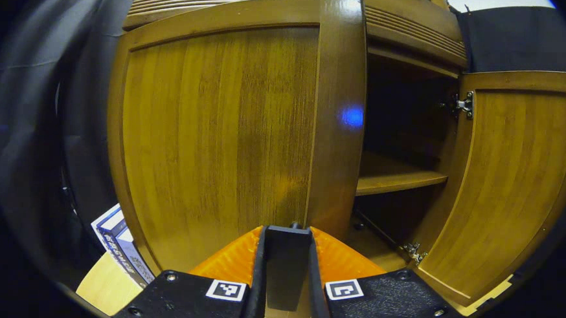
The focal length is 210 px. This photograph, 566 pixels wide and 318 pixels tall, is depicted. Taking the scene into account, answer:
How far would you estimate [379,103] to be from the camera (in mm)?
495

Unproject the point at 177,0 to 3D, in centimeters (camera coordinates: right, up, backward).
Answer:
(-12.7, 20.1, -14.8)

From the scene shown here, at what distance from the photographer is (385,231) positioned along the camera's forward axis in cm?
50.8

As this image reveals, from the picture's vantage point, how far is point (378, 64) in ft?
0.874

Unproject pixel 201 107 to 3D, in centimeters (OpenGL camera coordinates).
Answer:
(-6.4, 4.4, -14.7)

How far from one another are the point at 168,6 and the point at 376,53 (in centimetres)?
26.8

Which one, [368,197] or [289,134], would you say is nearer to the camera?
[289,134]

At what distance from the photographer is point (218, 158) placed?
0.156m

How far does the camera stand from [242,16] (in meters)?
0.117

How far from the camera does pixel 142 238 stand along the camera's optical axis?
8.56 inches

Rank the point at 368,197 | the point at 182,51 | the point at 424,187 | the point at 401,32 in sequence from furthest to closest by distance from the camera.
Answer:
the point at 368,197 > the point at 424,187 > the point at 401,32 > the point at 182,51

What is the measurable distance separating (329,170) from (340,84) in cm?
6.9

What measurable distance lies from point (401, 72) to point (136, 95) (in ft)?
1.272

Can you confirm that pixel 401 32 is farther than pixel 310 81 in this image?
Yes

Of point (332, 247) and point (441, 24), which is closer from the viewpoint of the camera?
point (332, 247)

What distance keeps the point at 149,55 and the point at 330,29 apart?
164mm

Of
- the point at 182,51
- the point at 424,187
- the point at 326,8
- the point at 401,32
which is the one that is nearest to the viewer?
the point at 326,8

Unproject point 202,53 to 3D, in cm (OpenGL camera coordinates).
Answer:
(-6.5, 9.2, -13.4)

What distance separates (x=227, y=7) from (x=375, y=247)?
612mm

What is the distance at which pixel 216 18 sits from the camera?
0.120m

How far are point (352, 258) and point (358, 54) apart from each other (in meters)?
0.149

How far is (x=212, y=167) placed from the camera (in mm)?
160

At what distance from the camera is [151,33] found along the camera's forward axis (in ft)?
0.437
